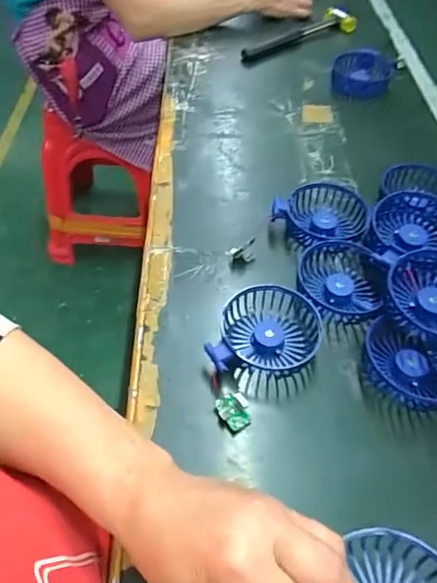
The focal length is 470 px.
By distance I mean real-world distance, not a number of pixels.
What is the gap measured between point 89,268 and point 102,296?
0.352 feet

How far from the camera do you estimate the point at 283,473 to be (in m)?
0.373

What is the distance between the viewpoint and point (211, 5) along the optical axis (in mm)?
798

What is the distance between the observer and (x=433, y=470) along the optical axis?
14.80 inches

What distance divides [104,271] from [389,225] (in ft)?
3.334

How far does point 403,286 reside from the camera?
1.406 ft

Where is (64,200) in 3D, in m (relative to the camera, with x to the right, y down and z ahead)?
(-0.410, -0.242, 1.221)

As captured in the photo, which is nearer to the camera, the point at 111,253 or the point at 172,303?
the point at 172,303

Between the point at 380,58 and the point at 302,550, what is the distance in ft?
2.360

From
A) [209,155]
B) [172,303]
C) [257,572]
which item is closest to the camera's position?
[257,572]

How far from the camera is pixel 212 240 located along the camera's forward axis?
1.687ft

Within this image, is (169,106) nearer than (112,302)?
Yes

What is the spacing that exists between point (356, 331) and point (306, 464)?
13.7cm

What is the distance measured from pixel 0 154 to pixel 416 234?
5.223 feet

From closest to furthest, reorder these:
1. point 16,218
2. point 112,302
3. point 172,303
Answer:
point 172,303 → point 112,302 → point 16,218

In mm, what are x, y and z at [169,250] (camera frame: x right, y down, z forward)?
(-53, -44, 499)

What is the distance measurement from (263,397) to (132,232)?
3.033 feet

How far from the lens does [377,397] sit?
407 mm

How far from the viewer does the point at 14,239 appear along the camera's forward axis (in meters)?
1.549

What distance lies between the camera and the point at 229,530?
24.0cm

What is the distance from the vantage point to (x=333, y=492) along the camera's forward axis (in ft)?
1.182

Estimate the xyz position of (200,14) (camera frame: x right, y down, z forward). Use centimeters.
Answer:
(-3.2, -48.5, 80.8)

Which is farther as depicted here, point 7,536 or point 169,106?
point 169,106
